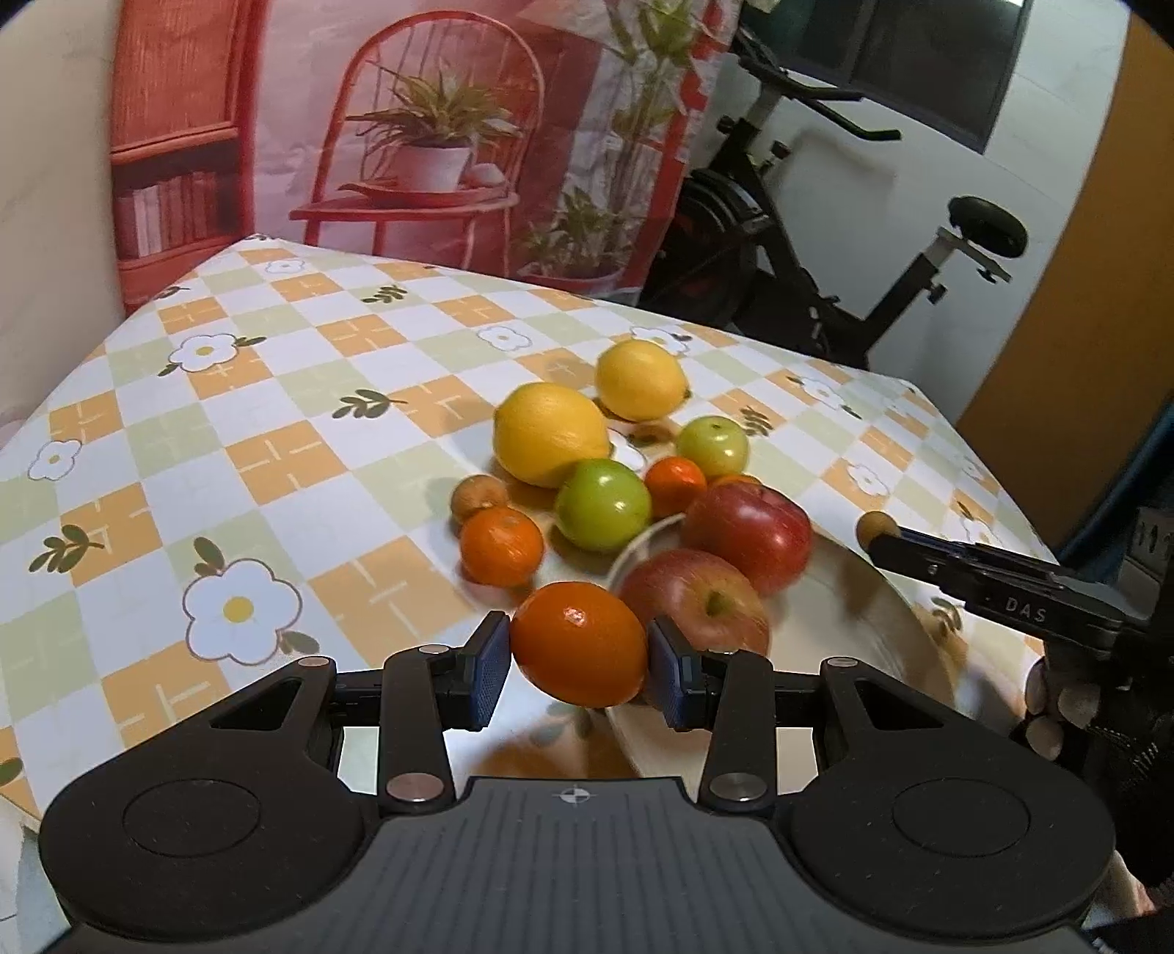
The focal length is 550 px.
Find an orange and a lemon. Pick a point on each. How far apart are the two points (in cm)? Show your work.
Orange: pixel (577, 641), depth: about 13.6 cm
Lemon: pixel (548, 428), depth: about 28.0 cm
Gap in the image plane: about 7.2 cm
Depth gap = 28.0 - 13.6 = 14.4 cm
Total distance = sqrt(gap in the image plane^2 + depth gap^2) = sqrt(7.2^2 + 14.4^2) = 16.1 cm
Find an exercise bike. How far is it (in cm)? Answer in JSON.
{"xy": [706, 276], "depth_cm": 139.5}
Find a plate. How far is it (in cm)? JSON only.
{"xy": [841, 607], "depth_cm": 28.7}
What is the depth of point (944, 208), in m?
1.072
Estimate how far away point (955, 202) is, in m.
0.830
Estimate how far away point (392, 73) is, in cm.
62.5
